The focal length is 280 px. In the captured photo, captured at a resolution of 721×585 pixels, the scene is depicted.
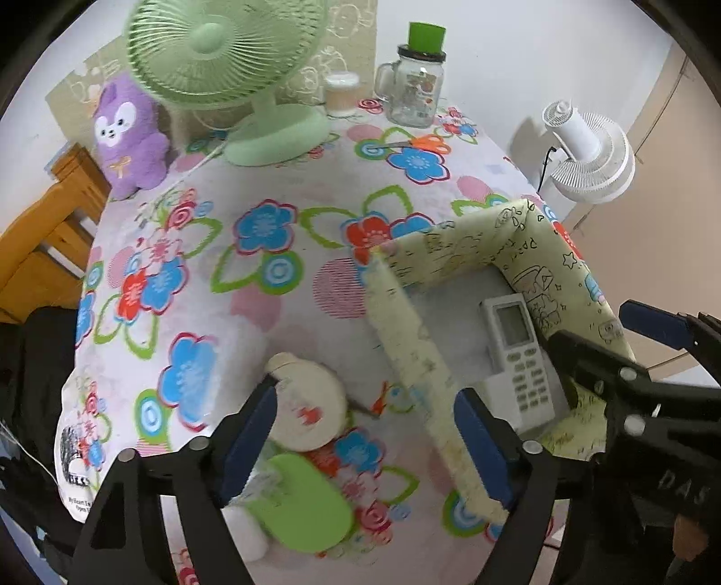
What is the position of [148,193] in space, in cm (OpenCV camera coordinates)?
(-35.0, -19.8, 31.8)

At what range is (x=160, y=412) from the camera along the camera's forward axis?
206 mm

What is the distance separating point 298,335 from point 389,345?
84 millimetres

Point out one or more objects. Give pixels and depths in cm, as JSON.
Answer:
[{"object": "flower-print table", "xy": [253, 293], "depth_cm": 25.6}, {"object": "round cream case", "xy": [311, 405], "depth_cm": 20.6}]

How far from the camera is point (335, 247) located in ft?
0.91

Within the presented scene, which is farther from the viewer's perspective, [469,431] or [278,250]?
[278,250]

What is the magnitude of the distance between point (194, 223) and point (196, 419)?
0.23 metres

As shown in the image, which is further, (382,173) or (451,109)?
(451,109)

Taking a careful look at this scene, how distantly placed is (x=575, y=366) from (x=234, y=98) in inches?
14.73

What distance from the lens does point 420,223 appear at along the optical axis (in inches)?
11.53

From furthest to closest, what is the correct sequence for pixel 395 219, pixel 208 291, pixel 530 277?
pixel 395 219 > pixel 208 291 > pixel 530 277

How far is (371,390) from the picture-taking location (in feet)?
0.74

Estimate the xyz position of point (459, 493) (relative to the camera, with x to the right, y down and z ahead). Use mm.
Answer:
(77, 144, 178)

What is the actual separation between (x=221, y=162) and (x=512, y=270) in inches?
16.49

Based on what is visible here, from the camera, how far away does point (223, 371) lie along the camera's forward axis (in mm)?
226

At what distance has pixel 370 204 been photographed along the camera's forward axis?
0.30 meters

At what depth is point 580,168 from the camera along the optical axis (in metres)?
0.46

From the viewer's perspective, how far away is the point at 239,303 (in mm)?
252
